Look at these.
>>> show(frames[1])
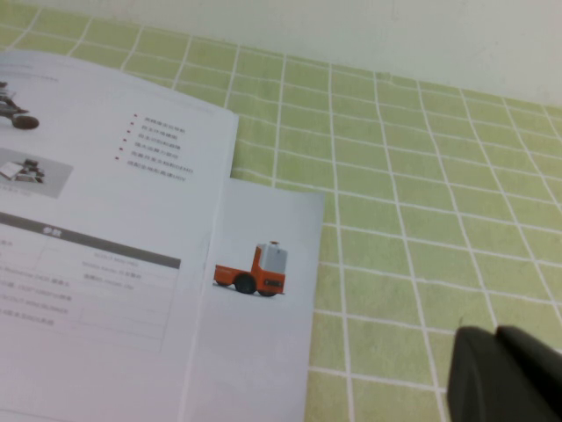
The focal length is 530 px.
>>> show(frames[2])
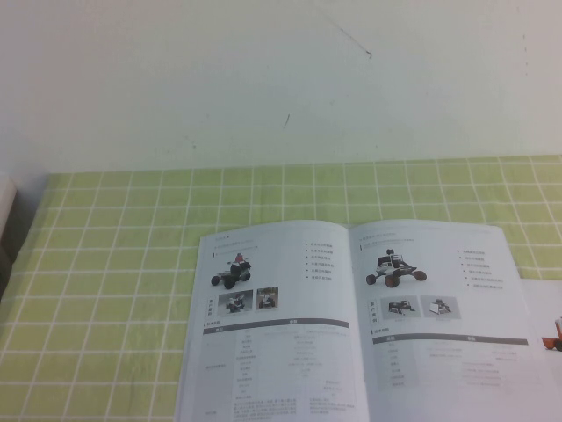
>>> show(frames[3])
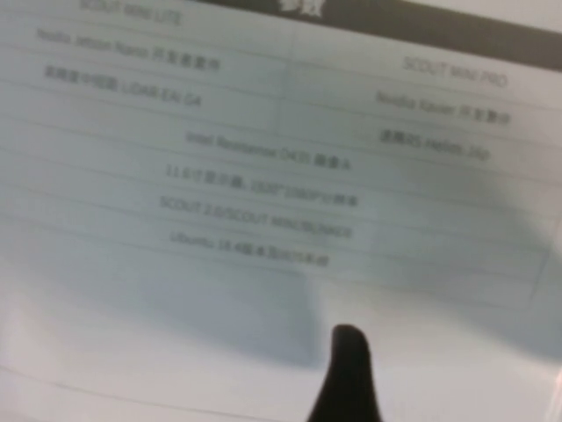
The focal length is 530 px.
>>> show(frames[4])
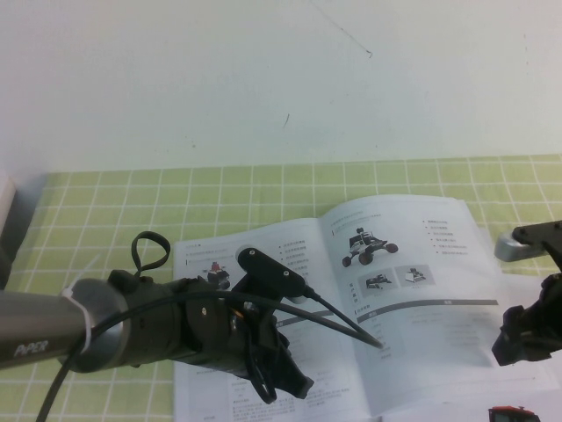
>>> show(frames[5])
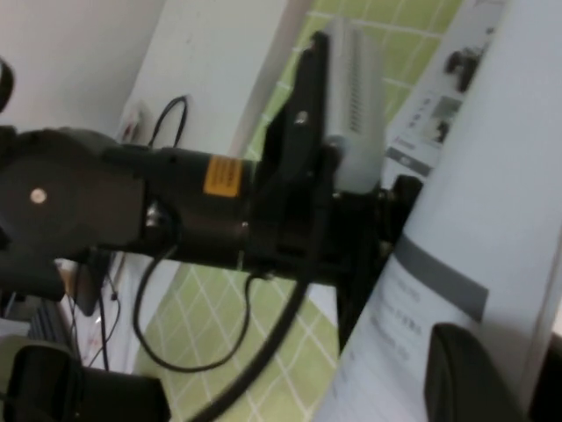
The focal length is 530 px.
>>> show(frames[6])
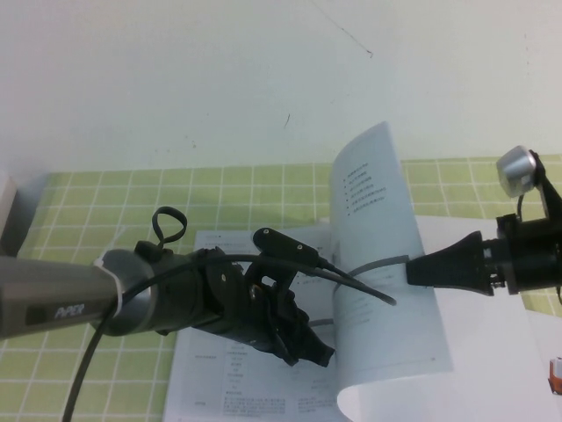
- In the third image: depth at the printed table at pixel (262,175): 144 mm
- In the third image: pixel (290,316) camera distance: 151 mm
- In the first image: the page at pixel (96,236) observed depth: 298 mm
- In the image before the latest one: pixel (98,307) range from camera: 951 mm
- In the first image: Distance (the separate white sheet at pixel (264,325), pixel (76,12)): 384 mm
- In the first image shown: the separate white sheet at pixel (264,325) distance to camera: 291 mm
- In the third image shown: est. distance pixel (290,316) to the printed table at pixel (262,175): 40 mm
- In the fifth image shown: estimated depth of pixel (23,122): 1201 mm
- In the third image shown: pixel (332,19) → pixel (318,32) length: 5 mm
